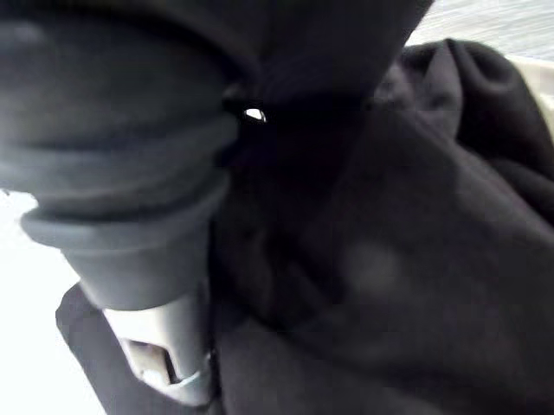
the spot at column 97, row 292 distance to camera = 5.7 centimeters
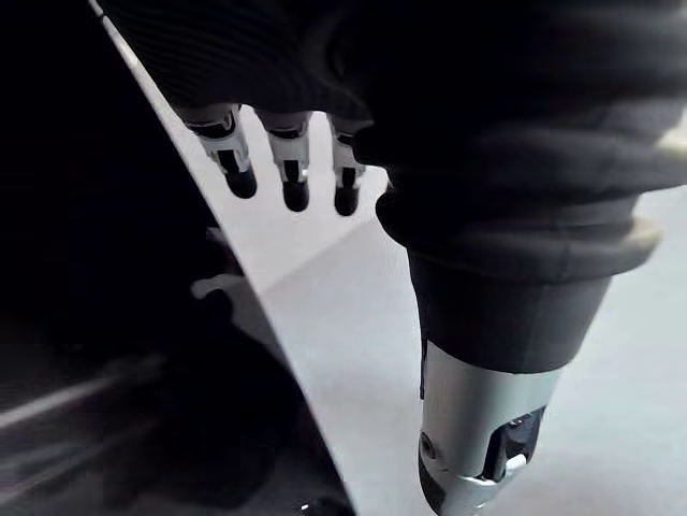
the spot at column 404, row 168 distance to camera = 6.0 centimeters
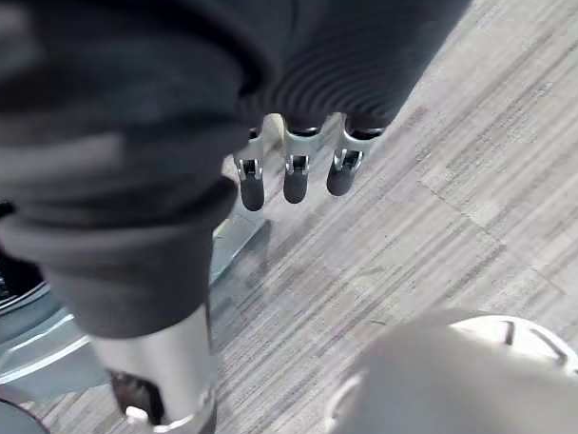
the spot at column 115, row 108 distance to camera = 4.3 centimeters
